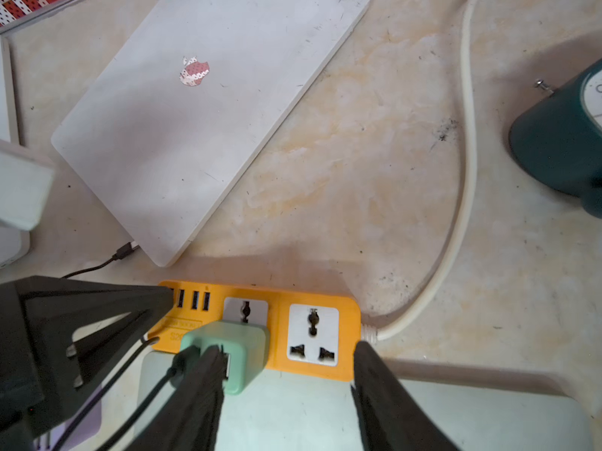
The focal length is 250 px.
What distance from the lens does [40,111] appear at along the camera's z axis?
29.2 centimetres

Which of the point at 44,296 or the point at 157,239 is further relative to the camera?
the point at 157,239

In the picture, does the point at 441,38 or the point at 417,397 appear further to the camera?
the point at 441,38

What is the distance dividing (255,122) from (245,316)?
15.6cm

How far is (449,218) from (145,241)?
0.850 feet

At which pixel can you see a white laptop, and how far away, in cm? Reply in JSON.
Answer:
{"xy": [195, 136], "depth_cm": 23.4}

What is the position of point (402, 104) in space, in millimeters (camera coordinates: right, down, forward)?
(88, -99, 226)

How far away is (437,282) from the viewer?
190 millimetres

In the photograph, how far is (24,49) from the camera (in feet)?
1.048

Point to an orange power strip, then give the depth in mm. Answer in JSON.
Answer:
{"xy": [277, 312], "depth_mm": 178}

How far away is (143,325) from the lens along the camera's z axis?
0.552 ft

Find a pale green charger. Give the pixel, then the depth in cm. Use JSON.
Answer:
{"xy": [234, 339], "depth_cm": 13.7}

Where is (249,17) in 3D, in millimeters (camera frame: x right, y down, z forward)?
(-53, -198, 251)

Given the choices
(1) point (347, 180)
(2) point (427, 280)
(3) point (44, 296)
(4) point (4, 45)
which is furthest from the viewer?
(4) point (4, 45)

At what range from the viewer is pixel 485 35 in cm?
22.6

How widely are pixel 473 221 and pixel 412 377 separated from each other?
0.116 meters

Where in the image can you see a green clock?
(586, 136)

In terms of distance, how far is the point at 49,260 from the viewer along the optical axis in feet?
0.823

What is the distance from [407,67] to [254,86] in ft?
0.456

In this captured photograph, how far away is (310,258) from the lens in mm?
213

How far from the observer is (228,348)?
13.4cm
